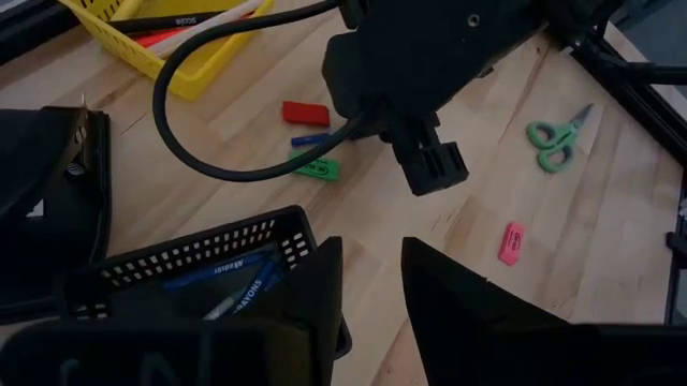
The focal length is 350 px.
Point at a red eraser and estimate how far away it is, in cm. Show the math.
Location: (302, 113)
Edge pixels: (283, 111), (329, 116)
Size in the image = sqrt((329 - 283)^2 + (116 - 111)^2) = 46 px
Real size: about 4.6 cm
Distance = focal length * real size / size in the image = 350 * 4.6 / 46 = 35.0 cm
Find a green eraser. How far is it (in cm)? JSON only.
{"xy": [320, 169], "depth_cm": 33.3}
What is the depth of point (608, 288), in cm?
44.9
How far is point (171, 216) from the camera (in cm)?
27.7
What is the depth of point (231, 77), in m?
0.331
